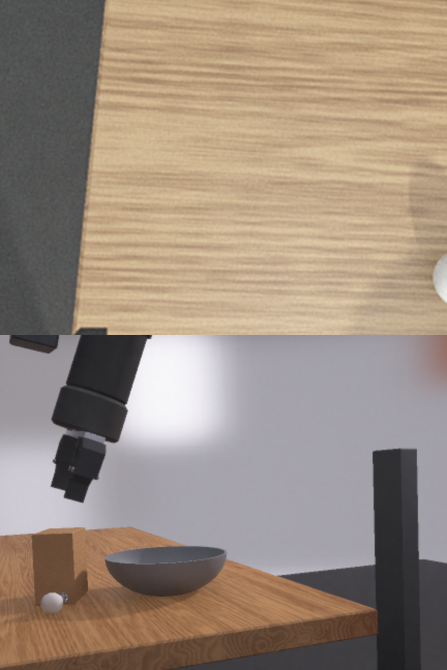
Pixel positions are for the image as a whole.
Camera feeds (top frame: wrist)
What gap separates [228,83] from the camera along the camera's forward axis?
29.2 centimetres

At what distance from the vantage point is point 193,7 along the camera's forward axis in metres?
0.29

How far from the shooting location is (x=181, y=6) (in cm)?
29.5

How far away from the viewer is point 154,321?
27.9cm

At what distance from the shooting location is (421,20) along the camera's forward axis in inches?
11.74

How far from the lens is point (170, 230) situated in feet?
0.93

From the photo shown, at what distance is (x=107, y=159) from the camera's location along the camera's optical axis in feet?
0.94

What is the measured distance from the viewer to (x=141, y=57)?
0.29 meters

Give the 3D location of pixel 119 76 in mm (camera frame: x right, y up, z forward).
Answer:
(-48, 43, 290)

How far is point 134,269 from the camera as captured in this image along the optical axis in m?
0.28
